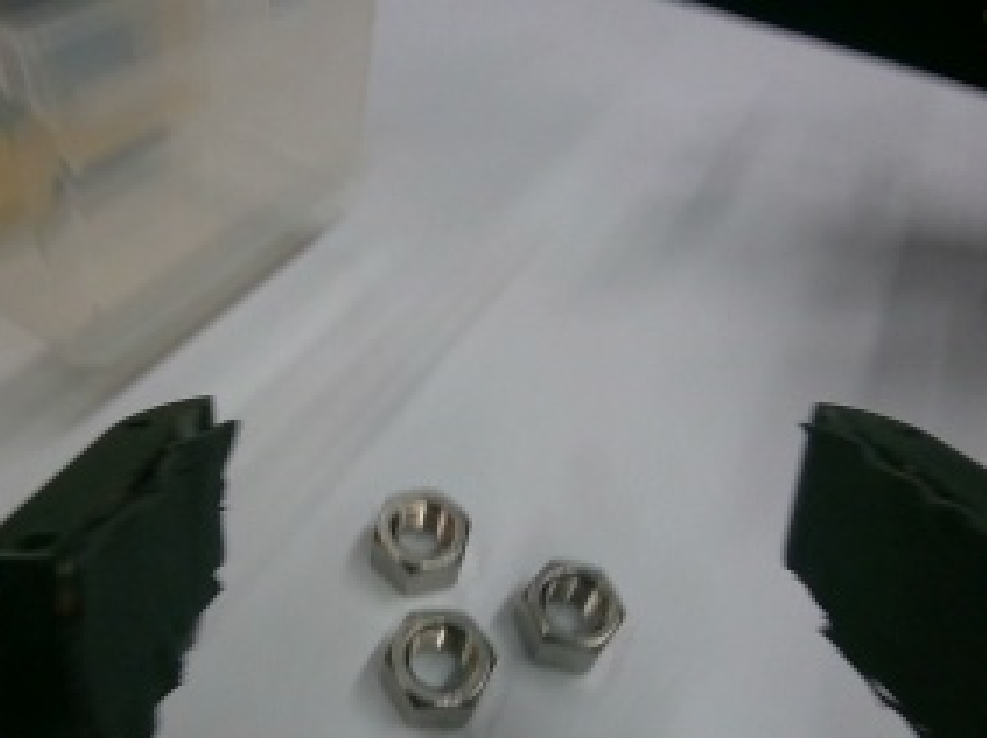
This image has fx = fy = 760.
Prompt: Planning a pinch grasp: is the silver steel hex nut near 418,540 narrower than the 0.042 m finger gap?
Response: yes

